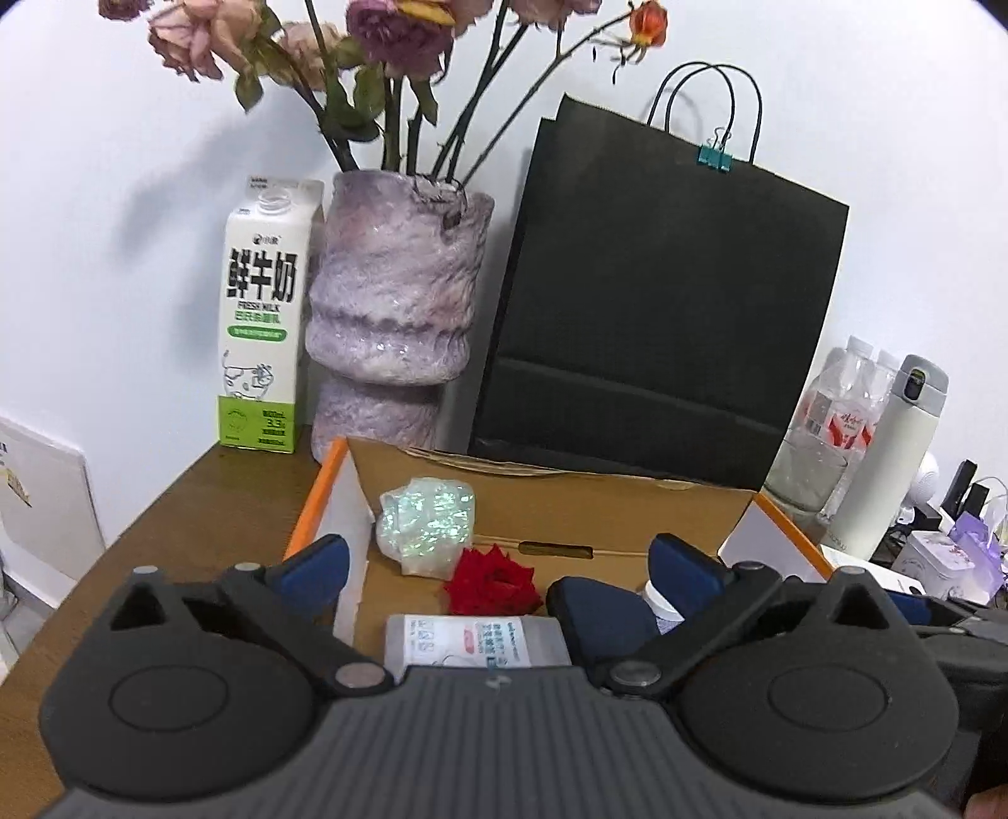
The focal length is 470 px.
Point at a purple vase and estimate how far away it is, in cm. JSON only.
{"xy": [390, 294], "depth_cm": 30.2}
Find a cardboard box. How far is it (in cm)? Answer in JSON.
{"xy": [586, 524], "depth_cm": 34.0}
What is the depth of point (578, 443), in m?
0.359
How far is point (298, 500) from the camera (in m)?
0.334
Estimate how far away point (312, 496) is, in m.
0.225
